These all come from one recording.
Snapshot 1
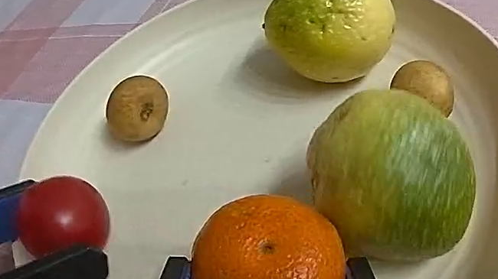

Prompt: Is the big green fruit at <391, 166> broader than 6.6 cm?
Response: No

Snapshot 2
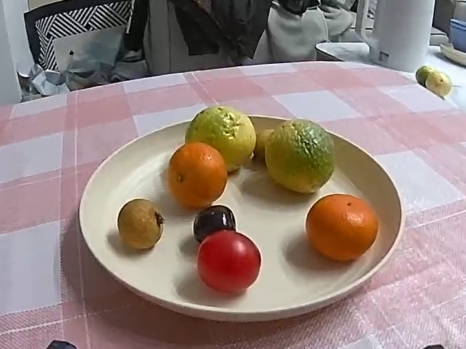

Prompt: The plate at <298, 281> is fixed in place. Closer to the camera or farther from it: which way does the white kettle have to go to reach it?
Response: Closer

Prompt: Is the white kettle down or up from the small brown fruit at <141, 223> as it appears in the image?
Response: Up

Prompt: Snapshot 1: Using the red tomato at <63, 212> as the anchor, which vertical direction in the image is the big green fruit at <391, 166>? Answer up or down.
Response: Up

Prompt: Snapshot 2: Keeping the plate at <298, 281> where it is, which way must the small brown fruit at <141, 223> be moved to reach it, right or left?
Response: Right

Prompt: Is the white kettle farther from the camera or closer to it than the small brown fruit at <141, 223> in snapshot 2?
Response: Farther

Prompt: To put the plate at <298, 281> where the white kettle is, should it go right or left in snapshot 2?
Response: Right

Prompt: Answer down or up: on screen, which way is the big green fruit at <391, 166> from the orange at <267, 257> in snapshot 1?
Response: Up

